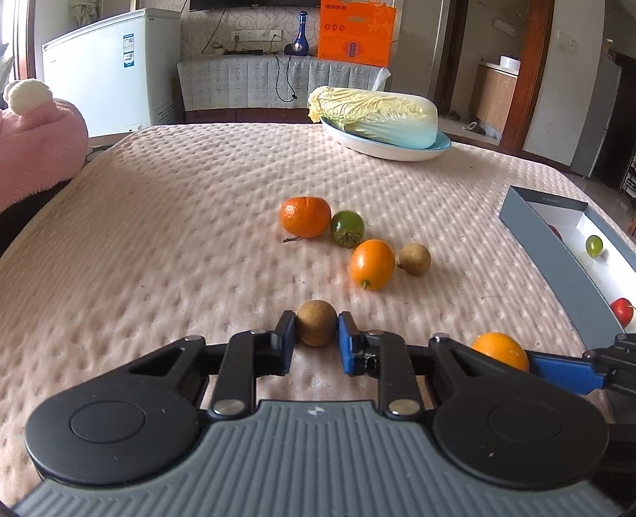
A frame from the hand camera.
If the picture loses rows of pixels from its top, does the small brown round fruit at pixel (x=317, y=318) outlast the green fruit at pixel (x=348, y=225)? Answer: yes
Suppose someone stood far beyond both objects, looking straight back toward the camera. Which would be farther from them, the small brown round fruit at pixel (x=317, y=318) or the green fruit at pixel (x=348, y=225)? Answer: the small brown round fruit
